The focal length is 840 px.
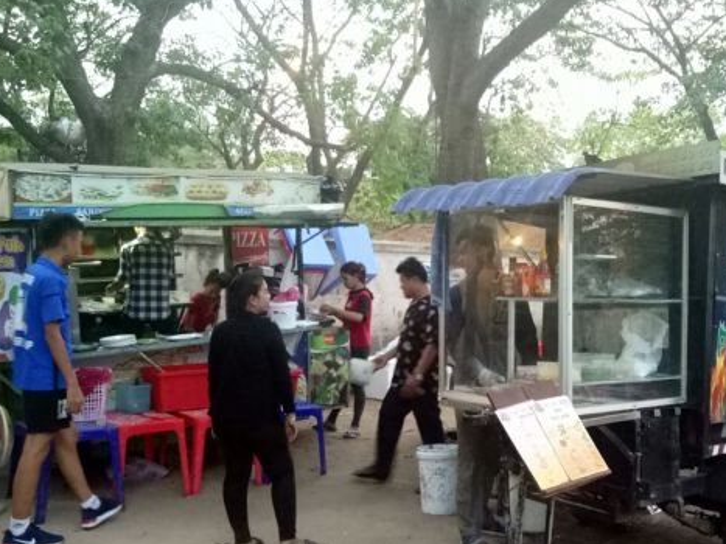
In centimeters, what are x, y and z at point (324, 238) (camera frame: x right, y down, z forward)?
(-60, -52, 1298)

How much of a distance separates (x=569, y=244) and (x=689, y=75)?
450 inches

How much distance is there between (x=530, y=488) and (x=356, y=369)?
4.00 metres

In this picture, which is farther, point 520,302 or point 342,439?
point 342,439

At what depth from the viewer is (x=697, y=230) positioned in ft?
15.9

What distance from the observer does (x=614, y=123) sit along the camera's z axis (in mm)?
21655

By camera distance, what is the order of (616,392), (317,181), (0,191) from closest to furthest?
(616,392) < (0,191) < (317,181)

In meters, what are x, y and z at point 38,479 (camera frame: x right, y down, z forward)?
(-2.06, 1.32, 5.40)

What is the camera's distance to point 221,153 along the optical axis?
19.0 meters

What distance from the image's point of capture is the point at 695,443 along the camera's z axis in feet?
15.9

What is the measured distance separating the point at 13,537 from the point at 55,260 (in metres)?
1.72

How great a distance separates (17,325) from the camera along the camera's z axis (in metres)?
5.37

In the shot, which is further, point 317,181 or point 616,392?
point 317,181

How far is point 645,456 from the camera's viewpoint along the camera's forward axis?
4.63 metres

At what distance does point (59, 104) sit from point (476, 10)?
7830mm

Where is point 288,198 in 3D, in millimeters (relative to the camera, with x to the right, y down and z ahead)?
(-695, -690, 7864)

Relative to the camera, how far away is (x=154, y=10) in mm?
9102

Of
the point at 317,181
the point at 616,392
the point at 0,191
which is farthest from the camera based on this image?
the point at 317,181

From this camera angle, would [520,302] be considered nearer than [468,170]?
Yes

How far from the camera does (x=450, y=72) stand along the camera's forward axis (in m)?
8.68

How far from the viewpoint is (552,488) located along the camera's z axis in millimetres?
3710

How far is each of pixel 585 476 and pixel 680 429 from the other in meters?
1.33

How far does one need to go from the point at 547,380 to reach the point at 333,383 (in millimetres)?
3407
